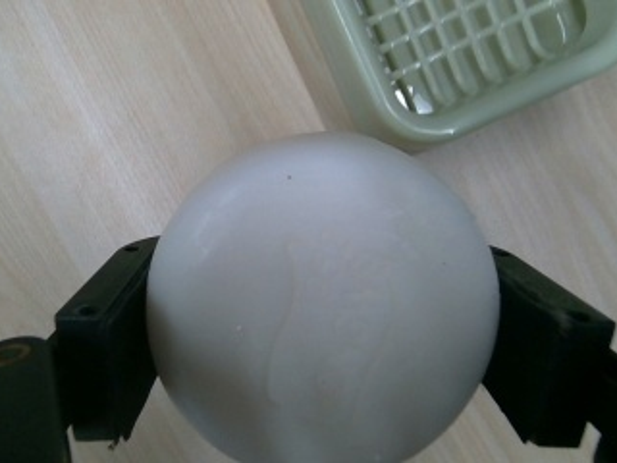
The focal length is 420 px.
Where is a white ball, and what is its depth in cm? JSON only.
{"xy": [322, 282], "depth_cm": 6.6}
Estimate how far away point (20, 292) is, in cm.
17.4
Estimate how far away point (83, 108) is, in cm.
16.3
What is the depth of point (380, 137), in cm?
13.7
